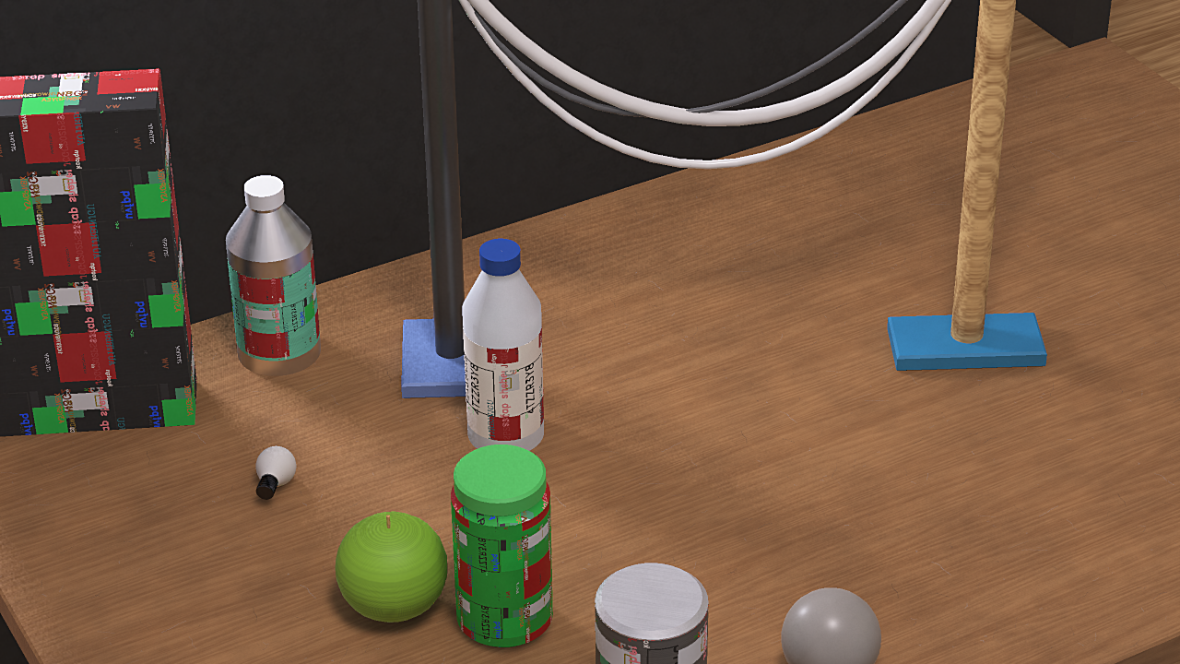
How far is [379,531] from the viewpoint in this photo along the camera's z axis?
6.095 feet

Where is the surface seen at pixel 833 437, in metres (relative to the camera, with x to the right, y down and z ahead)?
(0.187, 0.081, 2.054)

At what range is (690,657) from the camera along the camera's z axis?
1740mm

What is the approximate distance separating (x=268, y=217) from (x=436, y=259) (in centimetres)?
13.3

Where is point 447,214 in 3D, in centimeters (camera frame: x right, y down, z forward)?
(-10.8, -8.9, 203.4)

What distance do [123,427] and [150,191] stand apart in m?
0.219

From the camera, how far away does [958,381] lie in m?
2.110

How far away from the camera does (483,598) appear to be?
1836mm

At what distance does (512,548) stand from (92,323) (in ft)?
1.336

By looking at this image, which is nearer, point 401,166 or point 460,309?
point 460,309

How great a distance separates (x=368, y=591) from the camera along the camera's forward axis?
1.848 meters

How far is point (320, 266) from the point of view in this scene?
243.7cm

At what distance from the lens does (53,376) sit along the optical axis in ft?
6.670

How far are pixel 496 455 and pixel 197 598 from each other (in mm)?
256

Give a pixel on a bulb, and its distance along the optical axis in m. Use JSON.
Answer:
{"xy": [274, 470], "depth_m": 1.990}

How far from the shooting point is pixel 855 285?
7.274 ft

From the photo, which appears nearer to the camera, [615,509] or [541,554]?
[541,554]

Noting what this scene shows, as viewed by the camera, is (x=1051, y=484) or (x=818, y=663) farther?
(x=1051, y=484)
